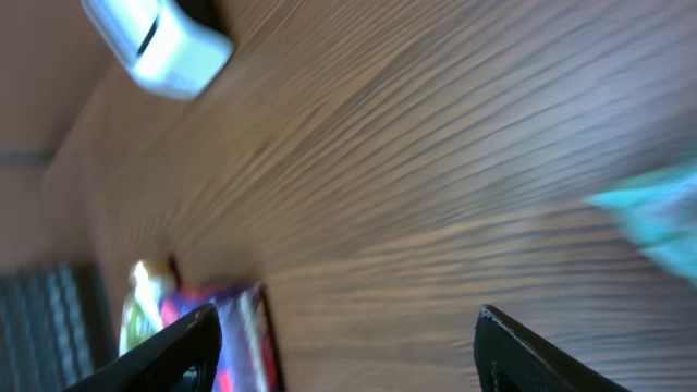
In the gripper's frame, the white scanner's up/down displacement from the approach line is 63 millimeters up.
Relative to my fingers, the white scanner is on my left.
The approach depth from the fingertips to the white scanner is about 268 millimeters.
